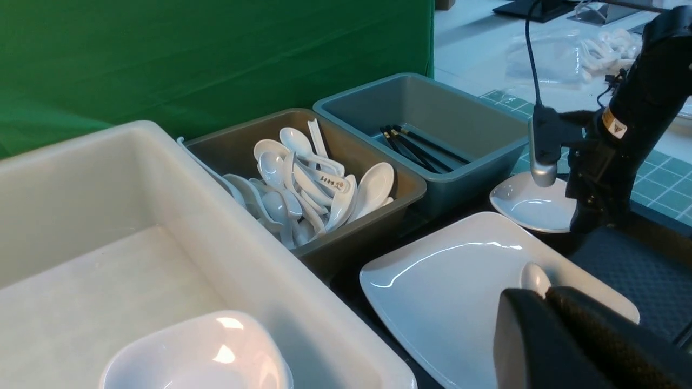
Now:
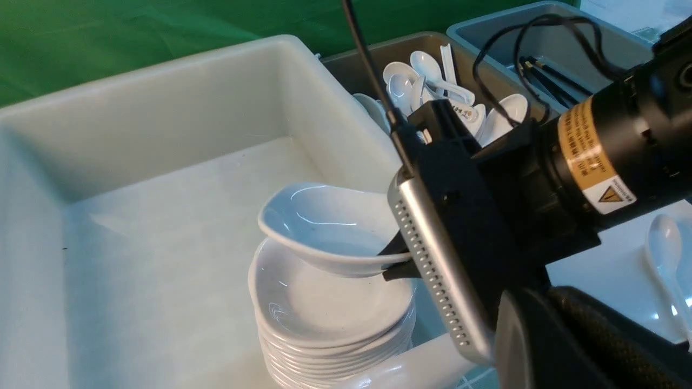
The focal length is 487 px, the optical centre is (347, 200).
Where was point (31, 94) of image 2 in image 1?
out of view
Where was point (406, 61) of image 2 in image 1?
[276, 138]
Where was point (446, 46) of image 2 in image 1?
[313, 121]
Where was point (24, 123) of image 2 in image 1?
out of view
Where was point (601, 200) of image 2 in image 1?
moved
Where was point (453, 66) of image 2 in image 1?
[322, 139]
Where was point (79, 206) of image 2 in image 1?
out of view
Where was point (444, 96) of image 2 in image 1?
[317, 169]
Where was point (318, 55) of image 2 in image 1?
[181, 138]
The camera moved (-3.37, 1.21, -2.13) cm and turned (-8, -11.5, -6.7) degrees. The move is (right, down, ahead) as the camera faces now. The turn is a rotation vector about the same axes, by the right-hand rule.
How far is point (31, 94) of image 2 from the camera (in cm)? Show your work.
Same point in image 1: out of view, so can't triangulate
Depth by eye ≈ 61.1 cm
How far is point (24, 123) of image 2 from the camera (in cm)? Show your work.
Same point in image 1: out of view, so can't triangulate
Depth by eye ≈ 59.7 cm
